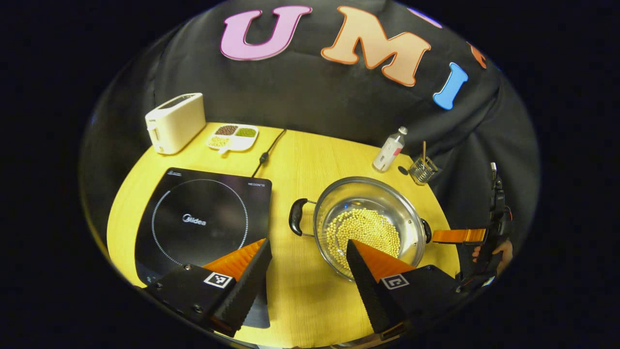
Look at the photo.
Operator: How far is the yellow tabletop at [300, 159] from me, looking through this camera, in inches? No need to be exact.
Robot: Roughly 18 in.
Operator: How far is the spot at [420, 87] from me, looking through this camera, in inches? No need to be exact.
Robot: Roughly 14 in.
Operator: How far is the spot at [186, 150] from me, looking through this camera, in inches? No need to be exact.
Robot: Roughly 15 in.
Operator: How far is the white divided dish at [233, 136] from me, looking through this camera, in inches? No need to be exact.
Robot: Roughly 18 in.
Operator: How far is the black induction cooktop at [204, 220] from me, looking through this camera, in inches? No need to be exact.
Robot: Roughly 8 in.
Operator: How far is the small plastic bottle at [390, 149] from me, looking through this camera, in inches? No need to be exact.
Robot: Roughly 16 in.
